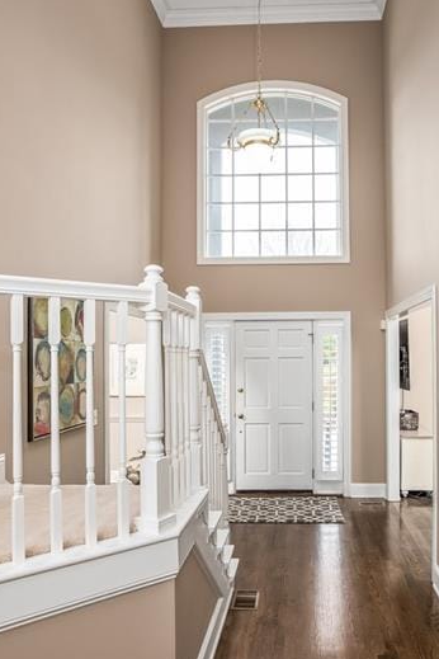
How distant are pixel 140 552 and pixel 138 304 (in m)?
0.90

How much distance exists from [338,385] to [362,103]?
3.20 m

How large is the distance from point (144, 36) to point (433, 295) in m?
4.10

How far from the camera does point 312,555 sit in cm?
487

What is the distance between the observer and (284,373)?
23.1 feet

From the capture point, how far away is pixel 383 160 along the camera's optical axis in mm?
6749

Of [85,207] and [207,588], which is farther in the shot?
[85,207]

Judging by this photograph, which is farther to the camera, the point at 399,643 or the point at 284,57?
the point at 284,57

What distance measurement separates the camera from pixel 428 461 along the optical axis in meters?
6.69

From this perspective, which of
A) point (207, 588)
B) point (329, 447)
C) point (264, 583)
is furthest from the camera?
point (329, 447)

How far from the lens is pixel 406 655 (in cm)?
322

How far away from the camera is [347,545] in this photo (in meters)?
5.11

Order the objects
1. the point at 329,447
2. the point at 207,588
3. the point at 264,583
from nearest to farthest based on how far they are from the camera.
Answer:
the point at 207,588 → the point at 264,583 → the point at 329,447

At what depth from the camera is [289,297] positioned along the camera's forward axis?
22.9 ft

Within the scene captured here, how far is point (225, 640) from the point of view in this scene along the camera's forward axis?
344 cm

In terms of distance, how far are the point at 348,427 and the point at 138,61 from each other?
440cm

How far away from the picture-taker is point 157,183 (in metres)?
6.92

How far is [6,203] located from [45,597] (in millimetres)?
2137

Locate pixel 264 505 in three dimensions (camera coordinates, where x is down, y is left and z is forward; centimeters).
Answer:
(183, -47, 643)

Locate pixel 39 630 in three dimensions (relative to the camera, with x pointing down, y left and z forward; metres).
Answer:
(0.98, 0.58, 2.06)

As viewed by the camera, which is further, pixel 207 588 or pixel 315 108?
pixel 315 108

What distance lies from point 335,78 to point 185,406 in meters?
5.28

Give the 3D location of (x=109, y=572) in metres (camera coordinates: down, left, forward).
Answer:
(0.84, 0.38, 2.19)
